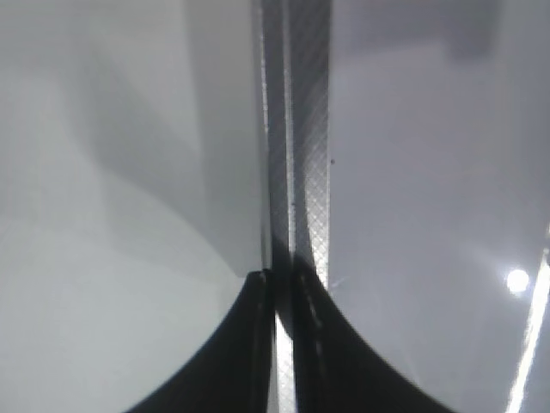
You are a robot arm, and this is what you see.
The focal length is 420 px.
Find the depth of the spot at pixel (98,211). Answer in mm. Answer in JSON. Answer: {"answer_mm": 129}
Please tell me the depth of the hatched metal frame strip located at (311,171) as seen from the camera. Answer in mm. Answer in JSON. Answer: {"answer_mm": 125}
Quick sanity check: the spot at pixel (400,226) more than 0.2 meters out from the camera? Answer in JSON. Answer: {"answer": false}
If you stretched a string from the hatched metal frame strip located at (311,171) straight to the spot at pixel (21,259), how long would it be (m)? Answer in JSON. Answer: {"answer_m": 0.094}
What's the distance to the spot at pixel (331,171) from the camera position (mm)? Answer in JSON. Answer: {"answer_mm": 127}
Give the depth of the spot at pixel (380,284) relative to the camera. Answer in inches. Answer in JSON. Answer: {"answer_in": 5.7}
